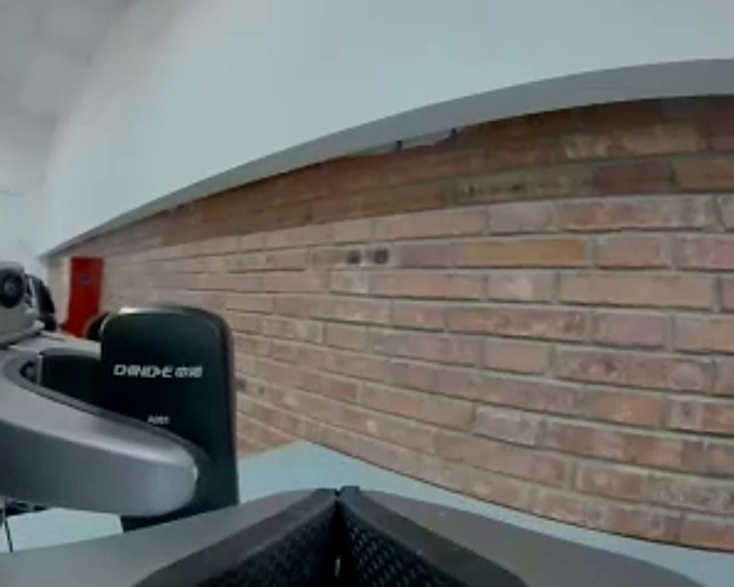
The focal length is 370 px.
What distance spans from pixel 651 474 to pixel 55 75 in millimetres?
4570

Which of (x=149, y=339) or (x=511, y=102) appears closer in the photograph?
(x=149, y=339)

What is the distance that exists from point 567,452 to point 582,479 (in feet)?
0.168

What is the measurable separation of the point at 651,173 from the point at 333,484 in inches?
29.84

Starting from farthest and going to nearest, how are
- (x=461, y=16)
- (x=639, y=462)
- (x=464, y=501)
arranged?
(x=464, y=501)
(x=461, y=16)
(x=639, y=462)

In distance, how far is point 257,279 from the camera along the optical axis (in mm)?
1022

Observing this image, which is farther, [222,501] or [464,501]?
[464,501]

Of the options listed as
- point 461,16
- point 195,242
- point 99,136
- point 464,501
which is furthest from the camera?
point 99,136

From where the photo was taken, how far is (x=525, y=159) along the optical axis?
23.96 inches

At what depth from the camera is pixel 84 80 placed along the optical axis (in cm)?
243.5

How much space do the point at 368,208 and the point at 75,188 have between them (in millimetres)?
2453

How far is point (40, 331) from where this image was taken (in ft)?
0.499

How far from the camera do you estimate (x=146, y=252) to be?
1.537 meters

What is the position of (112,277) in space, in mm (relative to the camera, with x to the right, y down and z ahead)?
(-1434, -99, 1840)

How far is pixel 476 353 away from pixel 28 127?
5.124 meters

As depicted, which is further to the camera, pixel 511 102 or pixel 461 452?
pixel 461 452

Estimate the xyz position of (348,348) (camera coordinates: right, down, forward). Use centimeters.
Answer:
(-4.0, 12.3, 81.5)

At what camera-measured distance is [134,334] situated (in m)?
0.110

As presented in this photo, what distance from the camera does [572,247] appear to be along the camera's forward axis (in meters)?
0.559

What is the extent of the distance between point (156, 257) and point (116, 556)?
1.656 meters

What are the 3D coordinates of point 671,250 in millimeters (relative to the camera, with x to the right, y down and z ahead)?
(452, -66, 472)

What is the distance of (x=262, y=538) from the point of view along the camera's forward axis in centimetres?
7.2

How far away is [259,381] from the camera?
3.245ft
